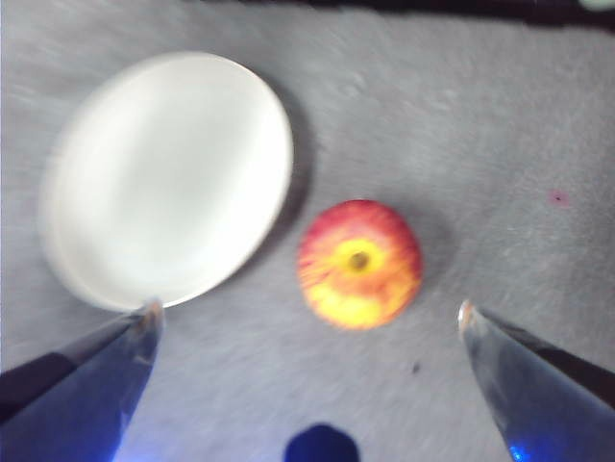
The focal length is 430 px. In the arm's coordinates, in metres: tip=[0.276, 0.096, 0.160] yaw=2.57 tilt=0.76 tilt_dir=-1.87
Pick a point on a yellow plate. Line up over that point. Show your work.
Yellow plate: pixel (162, 179)
Spot straight below the gripper: (372, 351)
Offset right in the picture ≈ -0.163 m
Offset up in the picture ≈ 0.135 m
Picture right, in the arm's axes = (cos(yaw), sin(yaw)) = (cos(2.57), sin(2.57)) = (-0.841, 0.541)
Picture up, in the arm's axes = (-sin(yaw), cos(yaw)) = (-0.541, -0.841)
Move = offset right * picture right + offset up * picture up = -0.163 * (-0.841, 0.541) + 0.135 * (-0.541, -0.841) = (0.064, -0.202) m
Target = tip + move = (0.276, 0.096) + (0.064, -0.202) = (0.340, -0.106) m
Length of the move = sqrt(0.064^2 + (-0.202)^2) = 0.212 m
Lined up to begin with (within 0.02 m)? 0.212 >= 0.02, so no
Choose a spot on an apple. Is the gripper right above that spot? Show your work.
Apple: pixel (359, 262)
Spot straight below the gripper: (372, 351)
Offset right in the picture ≈ 0.003 m
Offset up in the picture ≈ 0.040 m
Picture right, in the arm's axes = (cos(yaw), sin(yaw)) = (cos(2.57), sin(2.57)) = (-0.841, 0.541)
Picture up, in the arm's axes = (-sin(yaw), cos(yaw)) = (-0.541, -0.841)
Move = offset right * picture right + offset up * picture up = 0.003 * (-0.841, 0.541) + 0.040 * (-0.541, -0.841) = (-0.024, -0.032) m
Target = tip + move = (0.276, 0.096) + (-0.024, -0.032) = (0.252, 0.064) m
Length of the move = sqrt((-0.024)^2 + (-0.032)^2) = 0.040 m
Lined up (within 0.02 m)? 0.040 >= 0.02, so no
